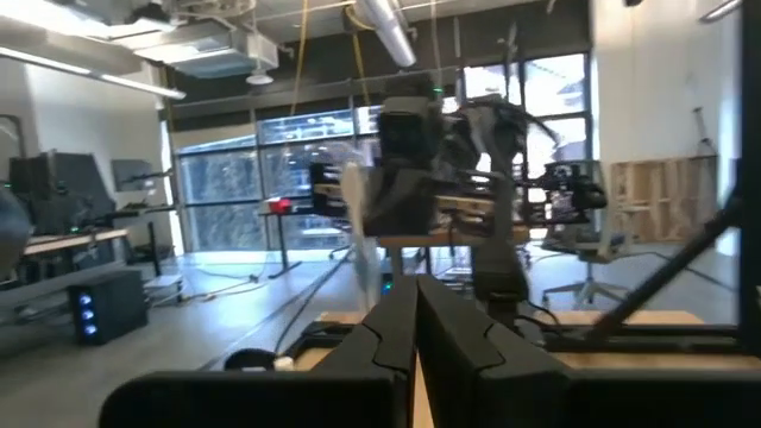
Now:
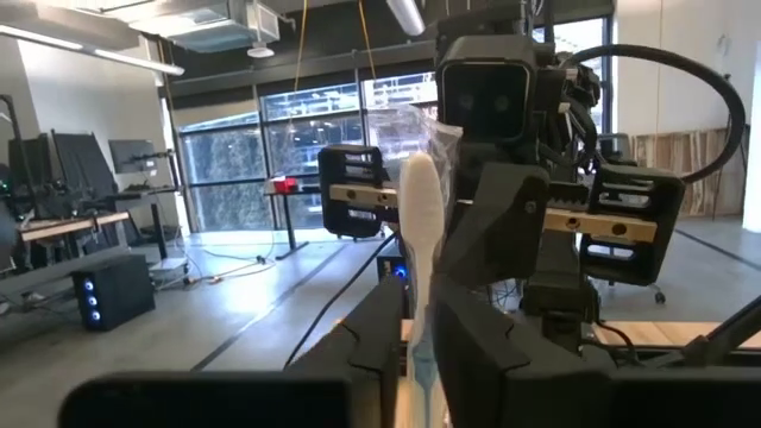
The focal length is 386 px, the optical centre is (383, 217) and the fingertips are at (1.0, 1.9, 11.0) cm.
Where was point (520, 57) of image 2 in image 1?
[418, 111]
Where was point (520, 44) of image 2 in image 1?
[420, 103]
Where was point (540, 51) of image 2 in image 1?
[432, 107]
